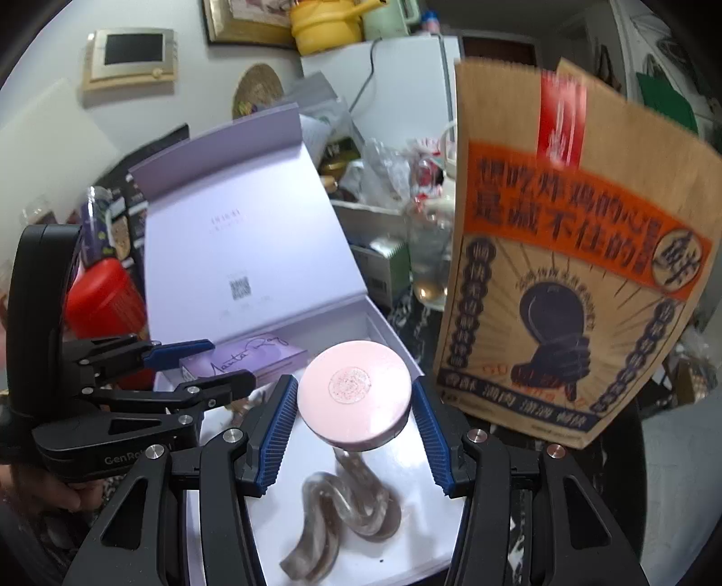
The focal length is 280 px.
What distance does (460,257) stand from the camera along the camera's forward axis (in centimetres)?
13.5

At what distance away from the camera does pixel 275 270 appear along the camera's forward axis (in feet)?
0.831

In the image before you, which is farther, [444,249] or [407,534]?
[444,249]

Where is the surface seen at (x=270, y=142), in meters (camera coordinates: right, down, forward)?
(-0.106, -0.206, 0.290)

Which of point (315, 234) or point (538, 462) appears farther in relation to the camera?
point (315, 234)

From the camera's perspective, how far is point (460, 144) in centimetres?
9.8

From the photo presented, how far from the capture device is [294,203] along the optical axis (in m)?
0.276

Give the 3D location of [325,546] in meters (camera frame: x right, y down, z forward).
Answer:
(-0.018, 0.143, 0.120)

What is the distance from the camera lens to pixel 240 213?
26.9 cm

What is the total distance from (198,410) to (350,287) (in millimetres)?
172

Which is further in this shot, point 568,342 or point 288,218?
point 288,218

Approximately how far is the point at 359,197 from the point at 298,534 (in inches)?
14.64

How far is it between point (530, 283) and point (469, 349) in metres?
0.063

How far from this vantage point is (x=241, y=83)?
1.204 feet

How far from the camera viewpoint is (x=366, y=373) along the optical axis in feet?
0.379

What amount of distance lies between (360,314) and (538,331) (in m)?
0.166

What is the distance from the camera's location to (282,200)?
10.87 inches

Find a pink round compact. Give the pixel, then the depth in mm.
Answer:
(354,392), 110 mm
